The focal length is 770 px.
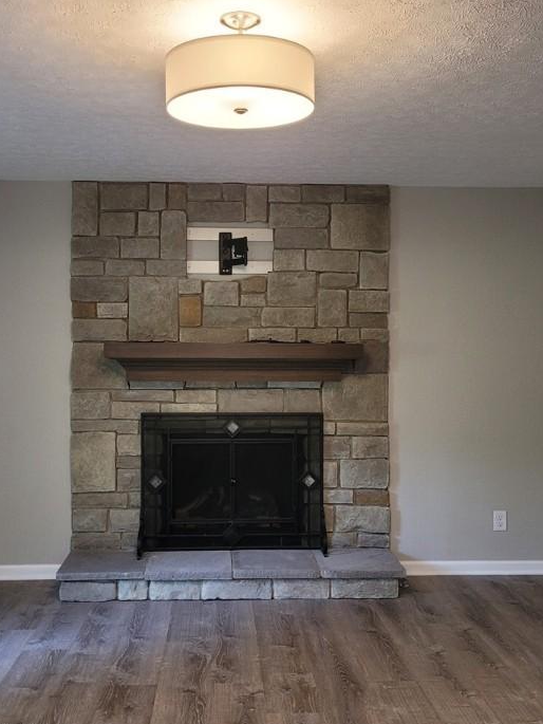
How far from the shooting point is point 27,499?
4.47 m

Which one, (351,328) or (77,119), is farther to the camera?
(351,328)

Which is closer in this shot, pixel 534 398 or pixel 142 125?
pixel 142 125

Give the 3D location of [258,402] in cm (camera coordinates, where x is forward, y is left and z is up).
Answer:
(454, 8, -24)

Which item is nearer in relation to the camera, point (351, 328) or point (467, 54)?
point (467, 54)

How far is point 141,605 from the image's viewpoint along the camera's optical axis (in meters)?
4.05

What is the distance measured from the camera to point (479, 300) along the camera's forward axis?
4.64m

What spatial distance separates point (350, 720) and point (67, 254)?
293 cm

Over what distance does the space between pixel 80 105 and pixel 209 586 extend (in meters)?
2.50

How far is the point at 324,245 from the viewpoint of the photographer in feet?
14.9

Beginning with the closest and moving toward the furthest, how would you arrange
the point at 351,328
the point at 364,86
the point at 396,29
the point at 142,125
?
1. the point at 396,29
2. the point at 364,86
3. the point at 142,125
4. the point at 351,328

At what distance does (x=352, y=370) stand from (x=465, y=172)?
1.28m

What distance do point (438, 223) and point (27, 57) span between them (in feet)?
9.08

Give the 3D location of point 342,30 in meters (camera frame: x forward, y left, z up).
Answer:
(2.32, -0.22, 1.00)

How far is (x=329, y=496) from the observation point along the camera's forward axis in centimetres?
457

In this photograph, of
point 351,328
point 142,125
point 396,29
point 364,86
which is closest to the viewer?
point 396,29

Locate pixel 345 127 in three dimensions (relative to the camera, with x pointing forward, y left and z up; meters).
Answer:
(3.33, -0.32, 1.01)

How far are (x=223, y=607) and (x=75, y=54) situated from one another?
277cm

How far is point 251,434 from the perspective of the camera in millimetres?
4553

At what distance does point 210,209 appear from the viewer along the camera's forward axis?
4.48m

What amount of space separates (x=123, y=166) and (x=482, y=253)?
2.16 m

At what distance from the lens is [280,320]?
454 cm

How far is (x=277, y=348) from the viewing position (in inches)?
172
